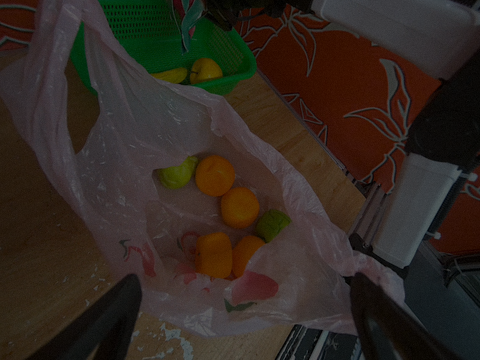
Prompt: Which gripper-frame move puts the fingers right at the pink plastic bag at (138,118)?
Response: left by 13.2 centimeters, up by 1.4 centimeters, forward by 20.6 centimeters

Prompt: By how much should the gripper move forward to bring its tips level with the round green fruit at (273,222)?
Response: about 24.9 centimeters

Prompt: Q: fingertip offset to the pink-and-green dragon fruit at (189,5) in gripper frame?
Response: left by 9.4 centimeters, up by 15.3 centimeters, forward by 39.5 centimeters

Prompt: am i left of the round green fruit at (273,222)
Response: yes

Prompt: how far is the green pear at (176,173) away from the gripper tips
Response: about 31.4 centimeters

